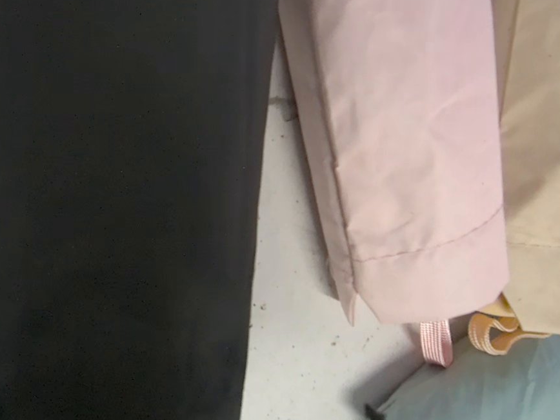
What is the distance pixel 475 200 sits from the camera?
15.3 centimetres

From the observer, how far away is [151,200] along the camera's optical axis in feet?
0.293

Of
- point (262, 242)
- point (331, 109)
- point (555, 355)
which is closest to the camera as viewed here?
point (331, 109)

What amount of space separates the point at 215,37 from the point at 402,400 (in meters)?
0.167

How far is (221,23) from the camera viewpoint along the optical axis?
3.70 inches

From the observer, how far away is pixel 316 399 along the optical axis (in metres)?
0.184

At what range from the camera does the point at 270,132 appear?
151 mm

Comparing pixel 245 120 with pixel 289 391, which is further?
pixel 289 391

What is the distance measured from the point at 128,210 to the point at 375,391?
16.1cm

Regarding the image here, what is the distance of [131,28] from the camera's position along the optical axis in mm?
82

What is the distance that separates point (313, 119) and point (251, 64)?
46 mm

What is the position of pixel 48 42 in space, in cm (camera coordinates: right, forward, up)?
(-4.4, 7.5, 3.0)

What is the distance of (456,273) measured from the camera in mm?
158

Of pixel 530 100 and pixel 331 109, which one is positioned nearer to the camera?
pixel 331 109

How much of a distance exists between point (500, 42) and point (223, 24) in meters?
0.153

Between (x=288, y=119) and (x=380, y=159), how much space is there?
0.035m

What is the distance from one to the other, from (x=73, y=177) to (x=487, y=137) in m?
0.125

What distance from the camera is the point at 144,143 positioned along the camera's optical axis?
8.7cm

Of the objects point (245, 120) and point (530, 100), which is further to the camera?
point (530, 100)

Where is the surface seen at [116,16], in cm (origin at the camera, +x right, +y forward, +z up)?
(-3.2, 8.0, 3.6)

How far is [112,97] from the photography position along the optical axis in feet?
0.270

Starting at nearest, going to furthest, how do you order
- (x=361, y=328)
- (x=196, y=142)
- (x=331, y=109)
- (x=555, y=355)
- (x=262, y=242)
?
(x=196, y=142) < (x=331, y=109) < (x=262, y=242) < (x=361, y=328) < (x=555, y=355)

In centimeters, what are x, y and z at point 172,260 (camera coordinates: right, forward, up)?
(-2.3, 9.1, -1.0)
